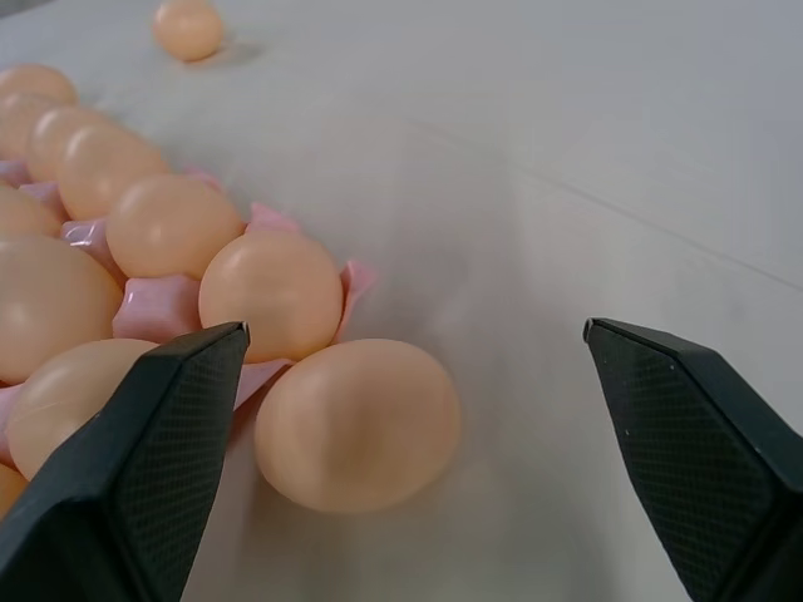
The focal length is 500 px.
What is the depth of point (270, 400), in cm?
11.8
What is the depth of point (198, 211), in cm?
15.6
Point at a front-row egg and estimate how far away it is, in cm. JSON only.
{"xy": [358, 427], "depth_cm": 10.9}
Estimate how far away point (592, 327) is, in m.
0.100
